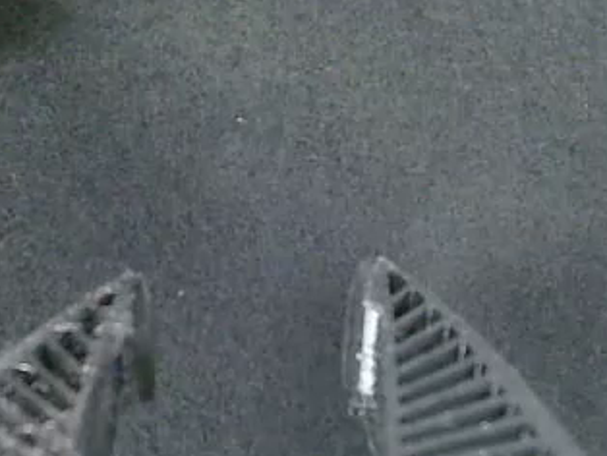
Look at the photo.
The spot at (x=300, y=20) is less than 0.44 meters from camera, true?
Yes
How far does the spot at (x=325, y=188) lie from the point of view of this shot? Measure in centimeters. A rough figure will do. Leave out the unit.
19
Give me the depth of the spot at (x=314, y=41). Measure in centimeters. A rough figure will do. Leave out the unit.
20
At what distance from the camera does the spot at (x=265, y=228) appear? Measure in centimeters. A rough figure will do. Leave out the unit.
19
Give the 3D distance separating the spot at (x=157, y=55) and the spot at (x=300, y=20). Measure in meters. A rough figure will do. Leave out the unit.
0.03
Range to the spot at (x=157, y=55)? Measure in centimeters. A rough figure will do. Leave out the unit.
19
